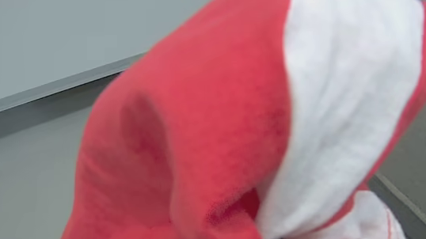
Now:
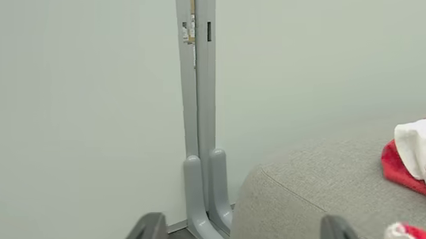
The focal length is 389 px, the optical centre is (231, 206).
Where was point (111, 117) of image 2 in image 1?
out of view
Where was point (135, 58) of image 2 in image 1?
out of view
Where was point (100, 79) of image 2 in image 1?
out of view
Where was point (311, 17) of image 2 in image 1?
out of view
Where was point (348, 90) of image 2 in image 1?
out of view
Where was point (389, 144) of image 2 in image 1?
out of view
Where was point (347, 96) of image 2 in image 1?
out of view
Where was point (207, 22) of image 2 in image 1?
out of view
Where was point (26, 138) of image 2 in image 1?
out of view
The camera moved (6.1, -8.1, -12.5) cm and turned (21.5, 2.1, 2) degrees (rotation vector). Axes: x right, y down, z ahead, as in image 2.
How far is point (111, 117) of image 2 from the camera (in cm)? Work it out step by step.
In image 1: out of view, so can't triangulate
Estimated depth: about 70.3 cm
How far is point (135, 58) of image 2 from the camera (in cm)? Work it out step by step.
In image 1: out of view, so can't triangulate
Estimated depth: about 68.3 cm
